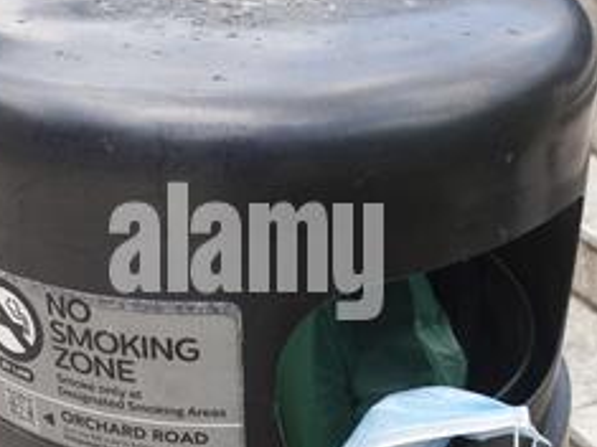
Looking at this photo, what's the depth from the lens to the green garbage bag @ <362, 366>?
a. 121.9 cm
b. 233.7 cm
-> a.
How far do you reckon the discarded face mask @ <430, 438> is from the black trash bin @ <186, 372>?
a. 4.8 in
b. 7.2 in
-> b.
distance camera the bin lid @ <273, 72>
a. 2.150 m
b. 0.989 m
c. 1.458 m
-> b.
